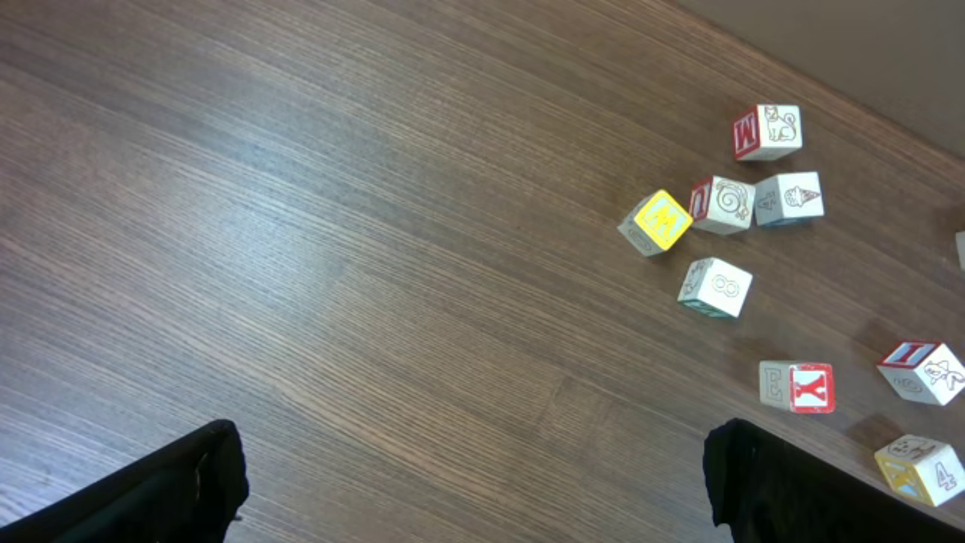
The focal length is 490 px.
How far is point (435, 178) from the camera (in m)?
0.336
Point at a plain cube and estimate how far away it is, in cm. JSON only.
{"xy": [721, 196], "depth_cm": 31.9}
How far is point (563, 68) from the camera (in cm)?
35.3
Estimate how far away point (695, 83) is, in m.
0.360
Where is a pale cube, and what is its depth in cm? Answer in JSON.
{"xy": [715, 287], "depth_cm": 31.2}
